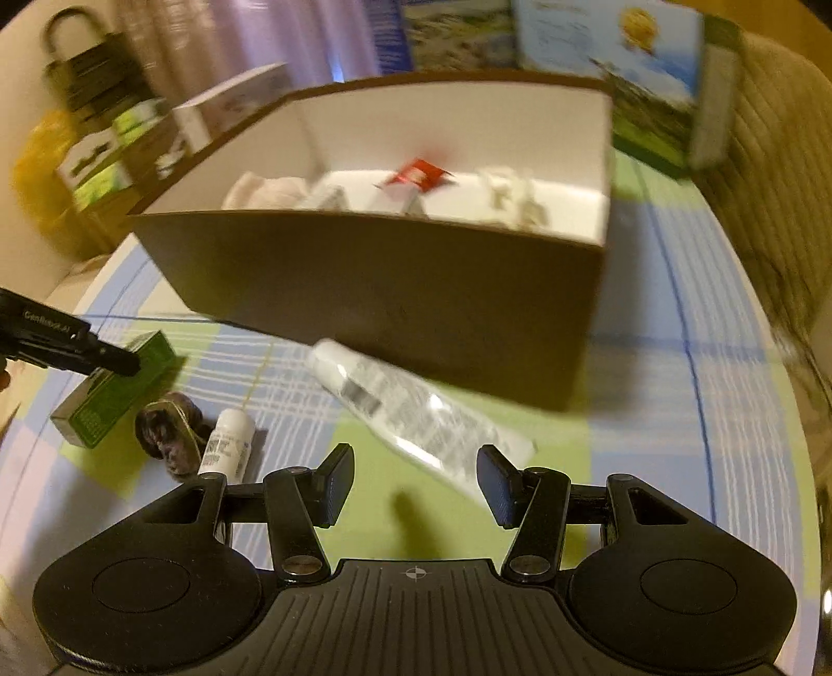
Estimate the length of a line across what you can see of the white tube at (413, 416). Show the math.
True size ≈ 4.3 cm
Edge pixels: (394, 449), (433, 385)
Size in the image = sqrt((433 - 394)^2 + (449 - 385)^2) = 75 px
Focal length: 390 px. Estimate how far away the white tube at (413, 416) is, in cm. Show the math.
Distance from the camera = focal length * true size / size in the image = 390 * 4.3 / 75 = 22.4 cm
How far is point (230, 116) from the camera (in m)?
0.48
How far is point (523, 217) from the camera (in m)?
0.30
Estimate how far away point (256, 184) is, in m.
0.32
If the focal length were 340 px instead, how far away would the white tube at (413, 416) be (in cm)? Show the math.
Distance from the camera = focal length * true size / size in the image = 340 * 4.3 / 75 = 19.5 cm
